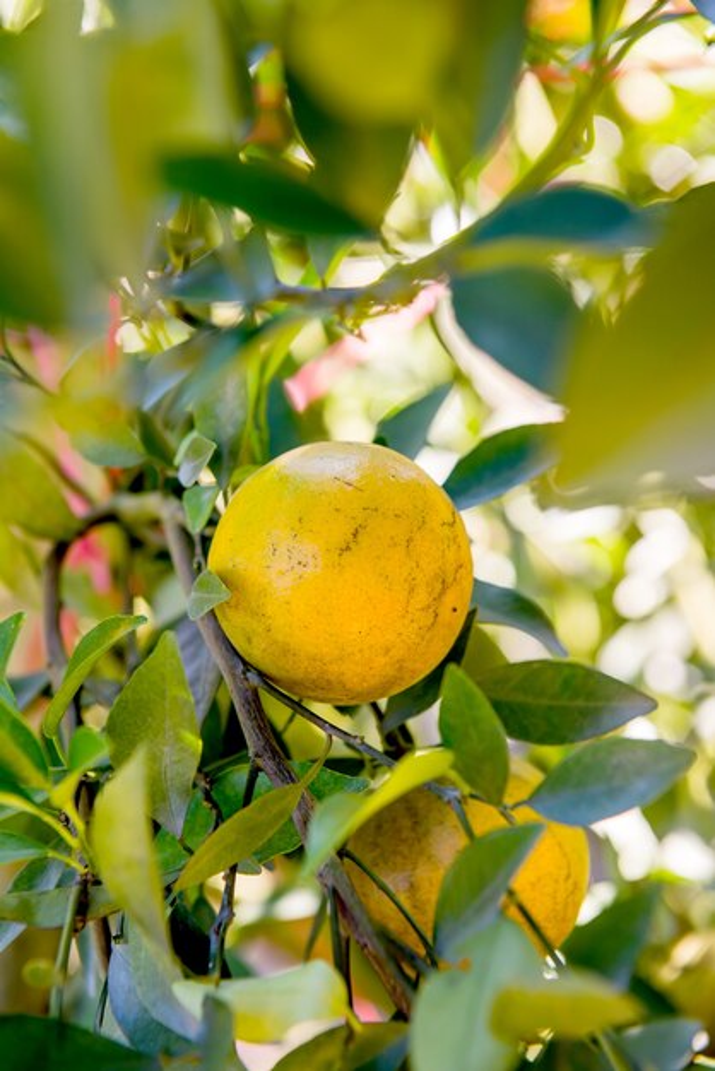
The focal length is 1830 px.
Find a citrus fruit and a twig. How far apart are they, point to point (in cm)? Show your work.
Citrus fruit: at (342, 570), depth ≈ 49.3 cm
Twig: at (281, 770), depth ≈ 48.2 cm
Difference in the image plane ≈ 5.5 cm
Depth difference = 49.3 - 48.2 = 1.1 cm
Total distance = √(difference in the image plane² + depth difference²) = √(5.5² + 1.1²) = 5.6 cm
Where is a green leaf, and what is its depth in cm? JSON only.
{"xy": [130, 849], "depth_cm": 40.4}
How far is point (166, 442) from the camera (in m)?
0.630
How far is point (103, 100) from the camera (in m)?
0.324
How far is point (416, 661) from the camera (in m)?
0.510
